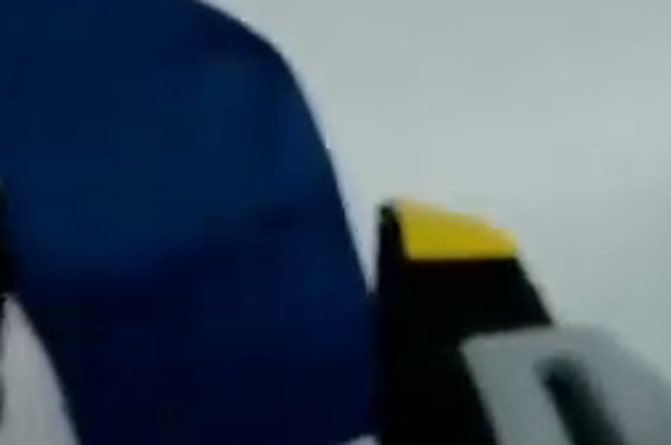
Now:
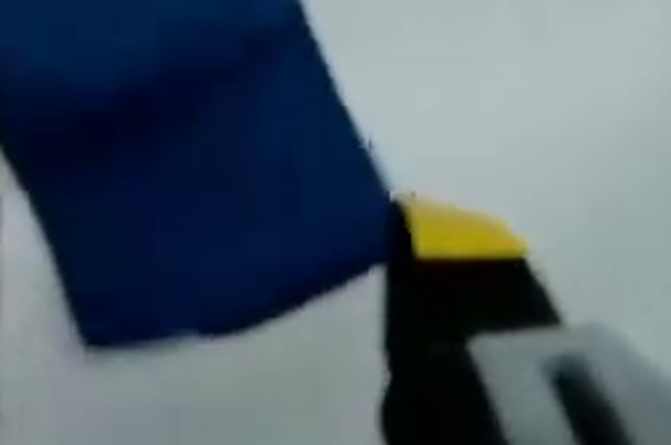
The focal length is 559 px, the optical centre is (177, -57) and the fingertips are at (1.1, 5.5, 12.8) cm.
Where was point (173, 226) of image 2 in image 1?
[189, 391]
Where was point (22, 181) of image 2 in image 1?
[37, 329]
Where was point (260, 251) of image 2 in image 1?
[273, 414]
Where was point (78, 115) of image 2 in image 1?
[100, 279]
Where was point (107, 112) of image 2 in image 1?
[130, 280]
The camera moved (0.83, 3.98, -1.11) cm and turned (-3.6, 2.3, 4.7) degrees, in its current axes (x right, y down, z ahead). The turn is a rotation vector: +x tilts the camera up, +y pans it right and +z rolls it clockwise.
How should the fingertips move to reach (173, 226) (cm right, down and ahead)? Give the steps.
Match in image 1: (189, 391)
Lens distortion: too large to triangulate
Depth ≈ 13.5 cm
Right of the camera ≈ -0.1 cm
Down from the camera ≈ 7.5 cm
Offset = (right, down, depth) − fingertips = (-0.1, 7.5, 13.5) − (1.1, 5.5, 12.8) = (-1.2, 2.0, 0.7) cm
Would the fingertips close on that exact spot? no
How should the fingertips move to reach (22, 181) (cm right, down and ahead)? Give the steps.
Match in image 1: (37, 329)
Lens distortion: too large to triangulate
Depth ≈ 14.6 cm
Right of the camera ≈ -4.5 cm
Down from the camera ≈ 6.9 cm
Offset = (right, down, depth) − fingertips = (-4.5, 6.9, 14.6) − (1.1, 5.5, 12.8) = (-5.6, 1.4, 1.8) cm
Would the fingertips close on that exact spot? no
